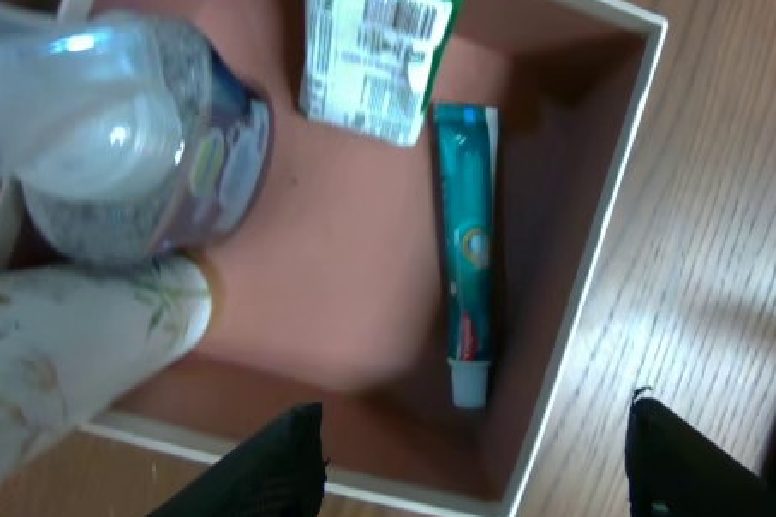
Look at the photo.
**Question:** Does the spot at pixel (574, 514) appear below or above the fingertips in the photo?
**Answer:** below

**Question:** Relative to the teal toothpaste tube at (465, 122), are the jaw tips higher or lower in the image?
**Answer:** lower

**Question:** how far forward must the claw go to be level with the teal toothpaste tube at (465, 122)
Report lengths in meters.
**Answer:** 0.197 m

